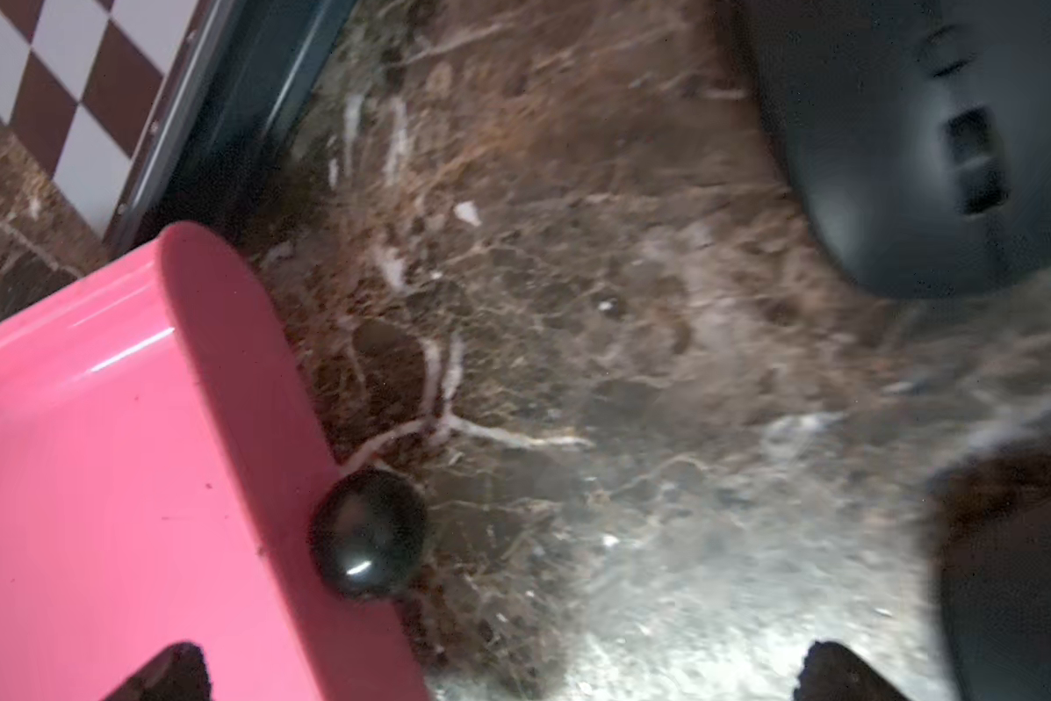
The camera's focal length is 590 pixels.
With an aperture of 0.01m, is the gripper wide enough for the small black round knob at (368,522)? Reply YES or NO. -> NO
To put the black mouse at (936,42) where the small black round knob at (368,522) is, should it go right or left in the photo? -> left
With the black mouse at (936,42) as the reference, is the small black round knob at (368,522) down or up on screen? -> down
